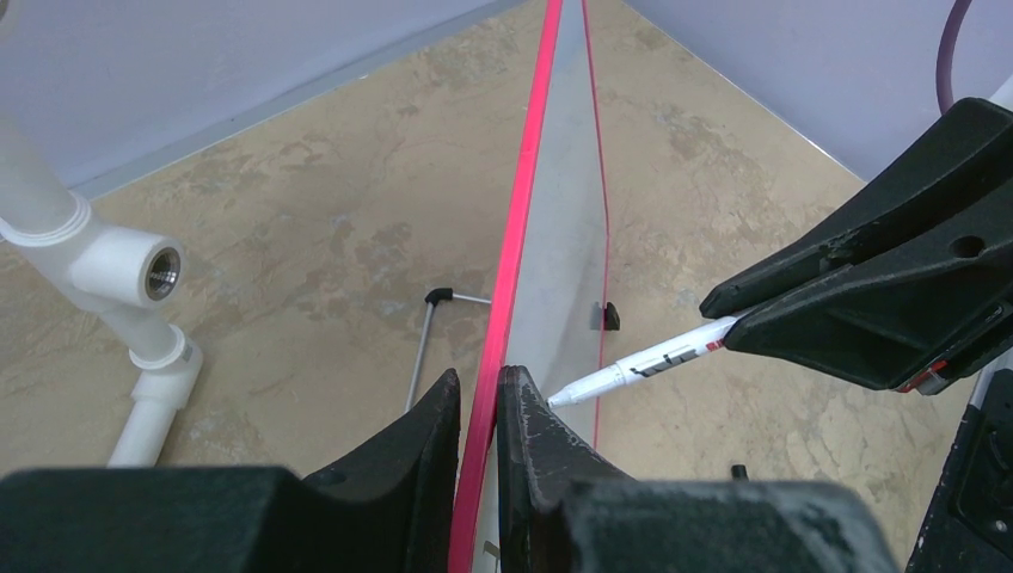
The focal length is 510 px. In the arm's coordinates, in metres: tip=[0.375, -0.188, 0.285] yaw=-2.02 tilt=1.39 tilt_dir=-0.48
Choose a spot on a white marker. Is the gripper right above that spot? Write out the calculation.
White marker: at (701, 340)
Where the gripper would land: (436, 511)
Gap right in the image ≈ 0.081 m
Gap up in the image ≈ 0.026 m
Image right, in the arm's axes = (cos(yaw), sin(yaw)) = (cos(-2.02), sin(-2.02)) = (-0.434, -0.901)
Image up, in the arm's axes = (-sin(yaw), cos(yaw)) = (0.901, -0.434)
Move = gap right × image right + gap up × image up = 0.081 × (-0.434, -0.901) + 0.026 × (0.901, -0.434) = (-0.012, -0.084) m
Goal = tip + move = (0.375, -0.188) + (-0.012, -0.084) = (0.363, -0.272) m
Length of the move = √((-0.012)² + (-0.084)²) = 0.085 m
Lined up (within 0.02 m)? 0.085 ≥ 0.02, so no
